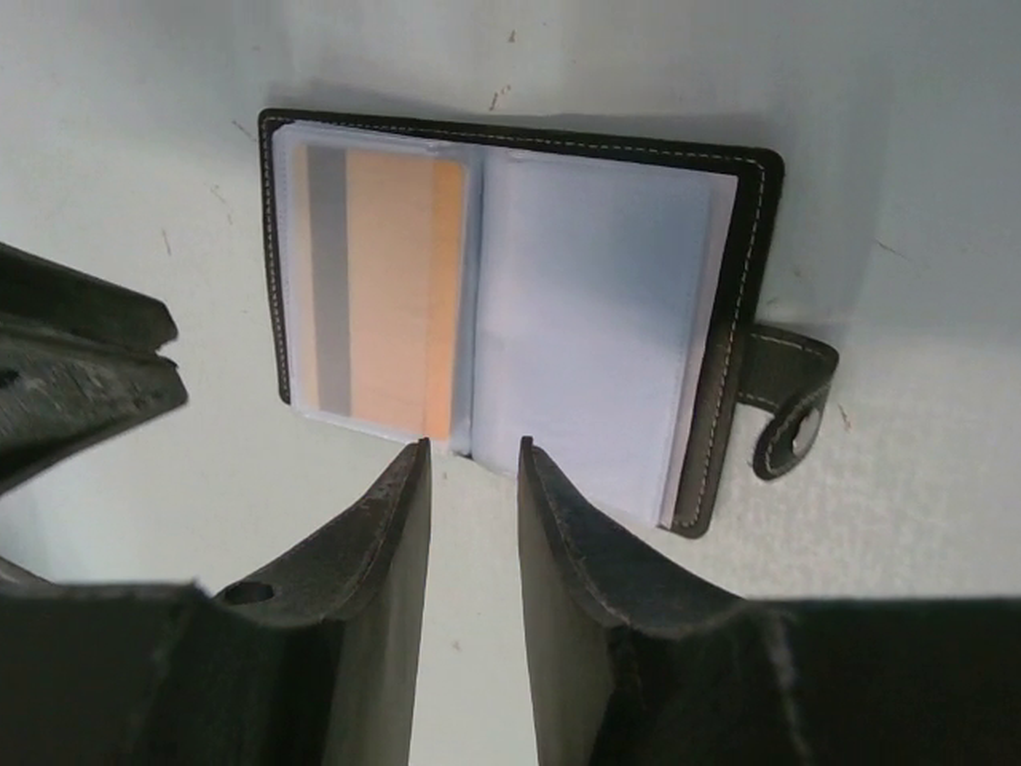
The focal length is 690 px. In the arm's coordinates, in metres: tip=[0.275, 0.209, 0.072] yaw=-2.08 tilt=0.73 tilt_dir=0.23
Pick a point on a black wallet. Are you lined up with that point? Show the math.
Black wallet: at (514, 267)
Going straight down, the gripper lands at: (567, 388)
Gap right in the picture ≈ -0.017 m
Gap up in the picture ≈ 0.032 m
Picture right, in the arm's axes = (cos(yaw), sin(yaw)) = (cos(-2.08), sin(-2.08)) = (-0.487, -0.873)
Picture up, in the arm's axes = (-sin(yaw), cos(yaw)) = (0.873, -0.487)
Move = gap right × picture right + gap up × picture up = -0.017 × (-0.487, -0.873) + 0.032 × (0.873, -0.487) = (0.036, -0.001) m
Goal = tip + move = (0.275, 0.209) + (0.036, -0.001) = (0.311, 0.208) m
Distance to move = √(0.036² + (-0.001)²) = 0.036 m
Lined up (within 0.02 m)? 0.036 ≥ 0.02, so no
